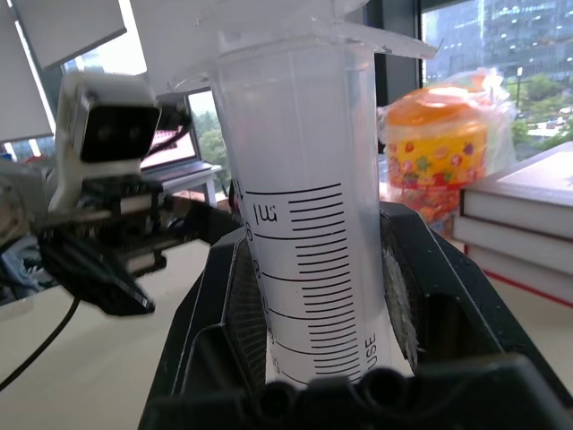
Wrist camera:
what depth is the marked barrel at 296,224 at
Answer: 7.3 cm.
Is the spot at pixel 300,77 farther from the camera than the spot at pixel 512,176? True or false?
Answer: False.
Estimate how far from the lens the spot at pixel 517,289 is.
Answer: 35.6 cm.
